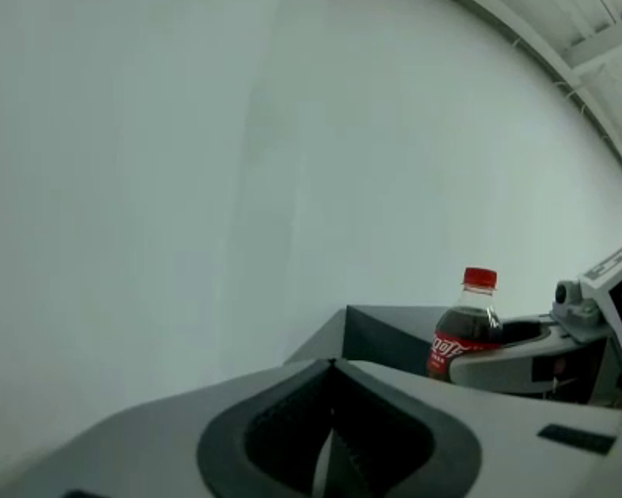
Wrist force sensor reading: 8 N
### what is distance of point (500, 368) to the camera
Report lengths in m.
0.13 m.

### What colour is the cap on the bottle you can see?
Red.

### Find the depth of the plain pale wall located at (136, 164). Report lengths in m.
0.45 m.

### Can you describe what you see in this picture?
I see a drink bottle with dark liquid beside a grey and white device, in front of a plain pale wall, with part of my gripper at the bottom of the view.

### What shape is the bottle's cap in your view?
It is a short cylinder.

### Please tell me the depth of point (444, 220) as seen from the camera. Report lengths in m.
0.72 m.

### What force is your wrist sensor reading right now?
My wrist force sensor reads 8 N.

